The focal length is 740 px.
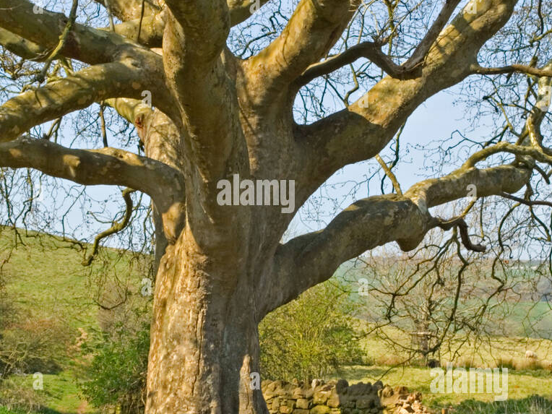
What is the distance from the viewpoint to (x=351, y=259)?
950cm

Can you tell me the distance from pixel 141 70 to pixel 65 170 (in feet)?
4.53

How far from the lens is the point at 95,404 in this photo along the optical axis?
36.4ft

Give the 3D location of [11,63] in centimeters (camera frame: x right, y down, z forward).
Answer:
(-242, -131, 673)

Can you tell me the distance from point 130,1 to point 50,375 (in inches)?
755

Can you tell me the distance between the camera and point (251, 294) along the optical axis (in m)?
8.16

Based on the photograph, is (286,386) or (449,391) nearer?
(286,386)

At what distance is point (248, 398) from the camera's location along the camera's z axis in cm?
787

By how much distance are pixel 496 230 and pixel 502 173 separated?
43.3 inches

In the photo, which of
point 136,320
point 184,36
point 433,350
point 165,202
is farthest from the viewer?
point 136,320

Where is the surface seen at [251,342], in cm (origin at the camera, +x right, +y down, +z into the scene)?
(-27, 151, 822)

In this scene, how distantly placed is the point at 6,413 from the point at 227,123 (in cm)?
1422

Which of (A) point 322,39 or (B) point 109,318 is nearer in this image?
(A) point 322,39

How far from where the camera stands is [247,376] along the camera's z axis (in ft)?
26.3

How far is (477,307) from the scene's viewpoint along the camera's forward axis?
10.9 m

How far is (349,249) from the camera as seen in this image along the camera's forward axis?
9080 millimetres

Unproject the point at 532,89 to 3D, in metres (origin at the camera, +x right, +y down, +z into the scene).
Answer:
(3.67, -1.67, 10.74)

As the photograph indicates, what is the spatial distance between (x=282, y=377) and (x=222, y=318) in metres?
10.5

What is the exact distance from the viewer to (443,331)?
1079 centimetres

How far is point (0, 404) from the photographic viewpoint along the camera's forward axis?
61.7 feet

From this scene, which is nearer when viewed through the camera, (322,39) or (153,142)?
(322,39)

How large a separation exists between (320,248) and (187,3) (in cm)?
422

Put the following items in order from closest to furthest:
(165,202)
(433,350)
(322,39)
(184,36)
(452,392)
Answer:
(184,36) < (322,39) < (165,202) < (433,350) < (452,392)
